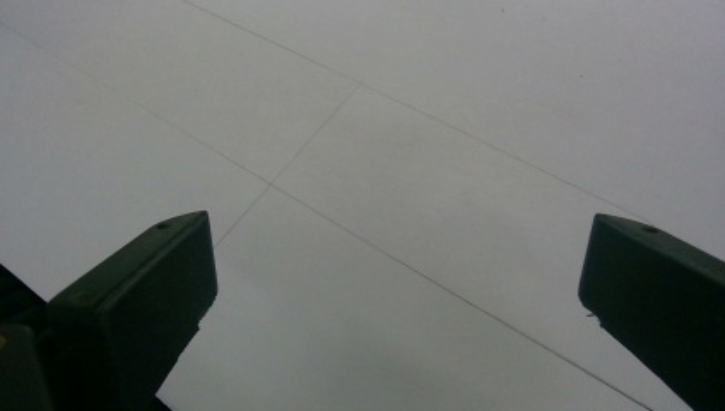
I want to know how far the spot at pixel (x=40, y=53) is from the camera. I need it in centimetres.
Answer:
25.5 centimetres
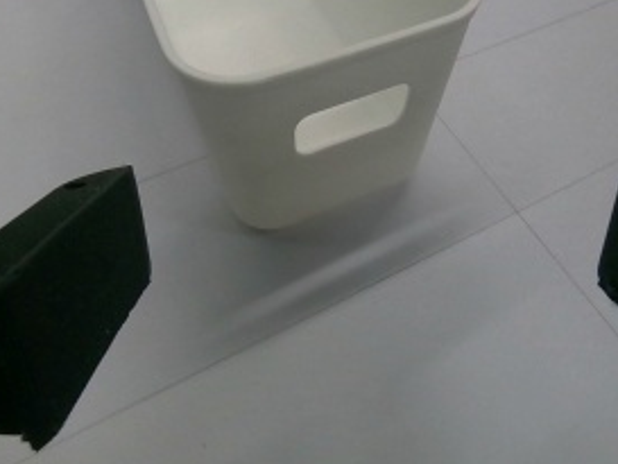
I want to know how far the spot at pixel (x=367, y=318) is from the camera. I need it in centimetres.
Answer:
19.4 centimetres
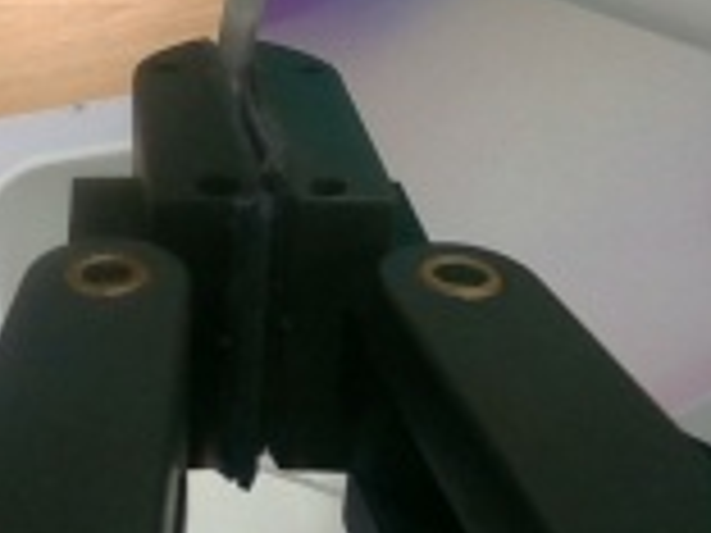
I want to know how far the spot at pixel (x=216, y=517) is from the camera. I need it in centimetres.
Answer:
28.2 centimetres
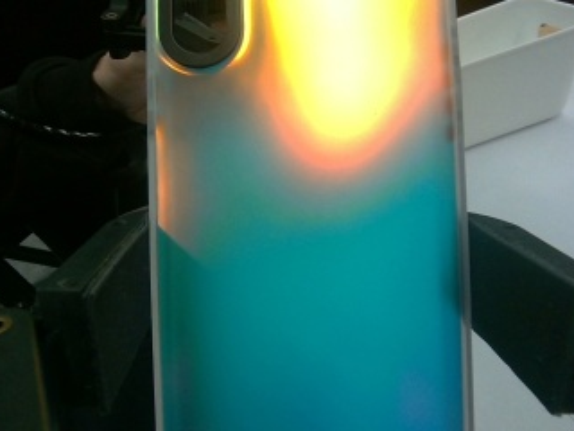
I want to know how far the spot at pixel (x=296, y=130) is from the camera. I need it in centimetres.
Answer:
7.7 centimetres
